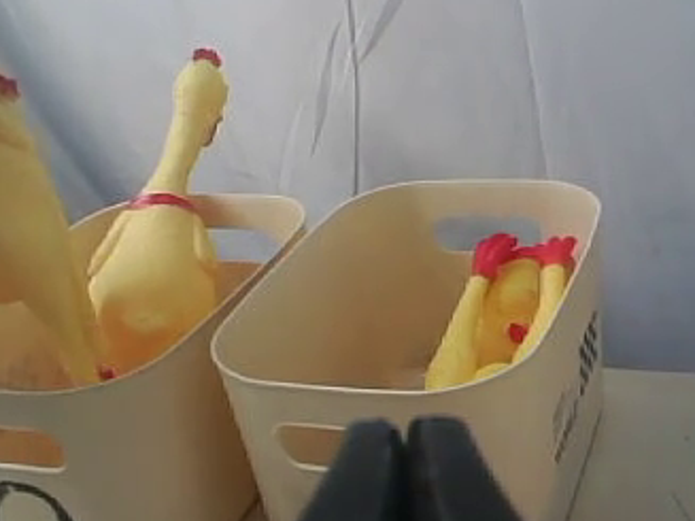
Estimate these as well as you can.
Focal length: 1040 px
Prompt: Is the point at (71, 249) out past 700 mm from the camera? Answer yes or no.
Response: No

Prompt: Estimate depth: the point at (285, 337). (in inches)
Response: 23.9 in

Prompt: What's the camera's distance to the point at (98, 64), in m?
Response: 0.928 m

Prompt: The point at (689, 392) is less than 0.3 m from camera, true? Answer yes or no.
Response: No

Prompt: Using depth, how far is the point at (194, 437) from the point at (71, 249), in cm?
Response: 11.9 cm

